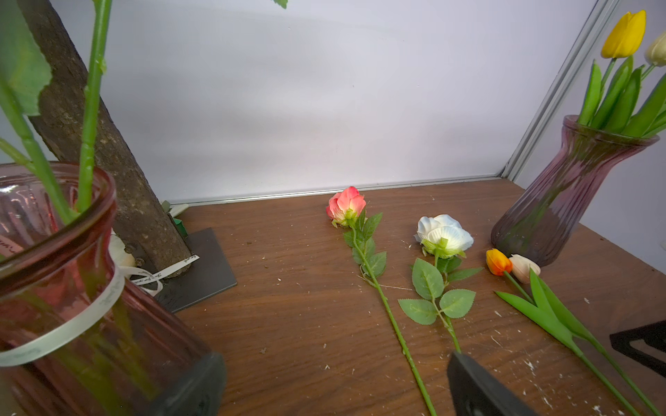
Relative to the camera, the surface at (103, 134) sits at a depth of 216 millimetres.
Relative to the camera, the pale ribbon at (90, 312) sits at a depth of 117 millimetres.
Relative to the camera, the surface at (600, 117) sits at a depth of 313 millimetres.
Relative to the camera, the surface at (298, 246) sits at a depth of 408 millimetres.
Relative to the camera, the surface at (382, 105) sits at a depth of 509 millimetres.
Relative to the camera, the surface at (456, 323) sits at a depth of 323 millimetres.
